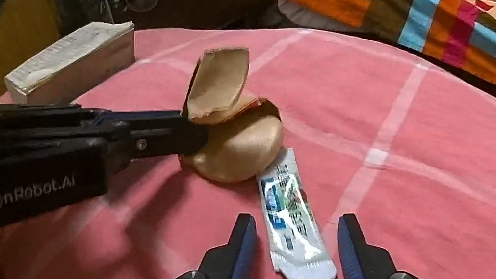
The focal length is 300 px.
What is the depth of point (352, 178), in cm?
14.2
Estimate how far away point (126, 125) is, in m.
0.11
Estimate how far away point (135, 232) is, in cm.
12.2
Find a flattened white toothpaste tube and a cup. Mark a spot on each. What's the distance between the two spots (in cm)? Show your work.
Flattened white toothpaste tube: at (296, 229), depth ≈ 12.3 cm
Cup: at (237, 136), depth ≈ 14.8 cm
Gap across the image ≈ 4.9 cm
Depth gap = 14.8 − 12.3 = 2.5 cm
Total distance = √(gap across the image² + depth gap²) = √(4.9² + 2.5²) = 5.5 cm
